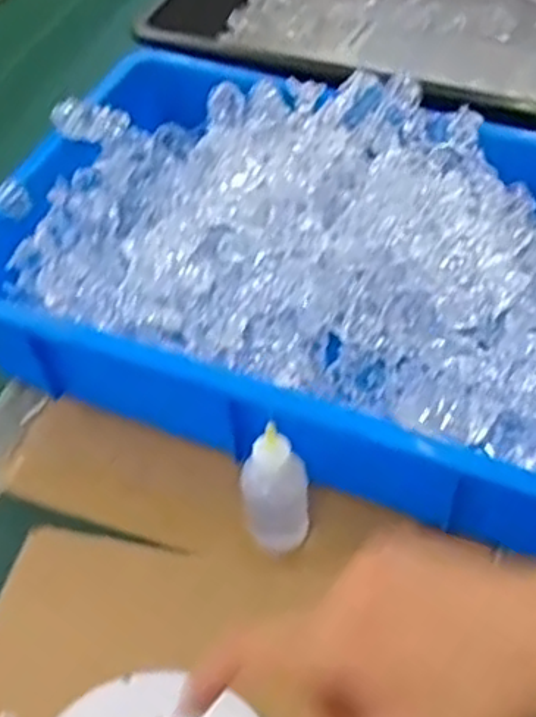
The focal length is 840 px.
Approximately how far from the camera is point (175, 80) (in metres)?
0.658

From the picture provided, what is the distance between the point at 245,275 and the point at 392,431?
0.172 meters

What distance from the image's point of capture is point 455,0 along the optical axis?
80.2 centimetres

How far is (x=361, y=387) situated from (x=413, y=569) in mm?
229

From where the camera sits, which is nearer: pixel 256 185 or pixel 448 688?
pixel 448 688

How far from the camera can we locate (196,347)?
0.537 meters

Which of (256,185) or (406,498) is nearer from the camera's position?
(406,498)

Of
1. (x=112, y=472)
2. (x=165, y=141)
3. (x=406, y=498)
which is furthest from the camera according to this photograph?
(x=165, y=141)

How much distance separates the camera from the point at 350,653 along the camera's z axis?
0.971ft

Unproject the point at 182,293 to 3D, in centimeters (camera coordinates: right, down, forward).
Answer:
(-5.4, -4.1, 54.3)

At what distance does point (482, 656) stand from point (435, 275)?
27.3 cm

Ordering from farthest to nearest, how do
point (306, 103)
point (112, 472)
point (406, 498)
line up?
point (306, 103)
point (112, 472)
point (406, 498)

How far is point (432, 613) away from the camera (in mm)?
293

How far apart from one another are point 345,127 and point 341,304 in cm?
12.2

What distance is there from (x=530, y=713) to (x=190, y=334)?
1.071 feet

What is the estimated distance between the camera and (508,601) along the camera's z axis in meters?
0.288

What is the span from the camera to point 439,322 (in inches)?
20.08

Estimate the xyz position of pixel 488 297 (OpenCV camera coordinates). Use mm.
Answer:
(131, -36, 497)

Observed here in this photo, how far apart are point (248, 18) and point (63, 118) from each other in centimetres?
29.0

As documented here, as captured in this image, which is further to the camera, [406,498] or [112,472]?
[112,472]

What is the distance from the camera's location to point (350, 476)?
1.549ft

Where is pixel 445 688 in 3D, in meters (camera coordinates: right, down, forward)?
(0.063, 0.116, 0.287)

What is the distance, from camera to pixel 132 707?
419 mm
